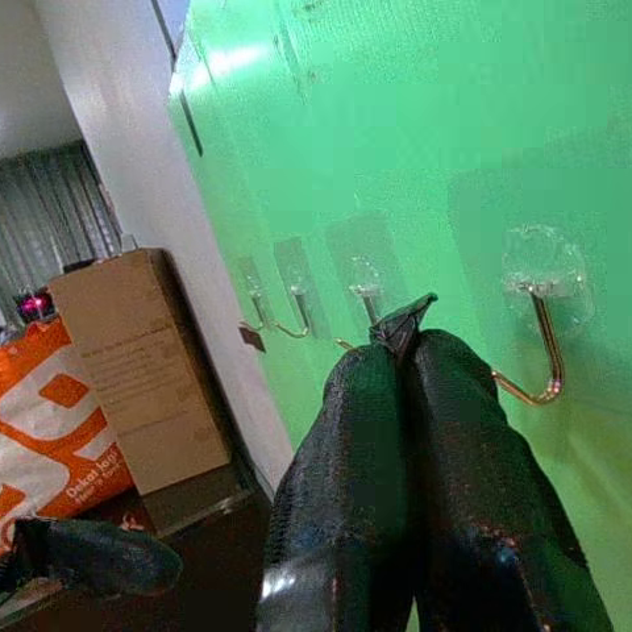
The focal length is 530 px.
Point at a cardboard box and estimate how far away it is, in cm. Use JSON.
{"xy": [121, 306], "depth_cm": 86.8}
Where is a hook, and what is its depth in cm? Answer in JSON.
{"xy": [552, 394], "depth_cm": 12.0}
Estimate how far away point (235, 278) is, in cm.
46.4
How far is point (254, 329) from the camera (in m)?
0.457
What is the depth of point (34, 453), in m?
0.875
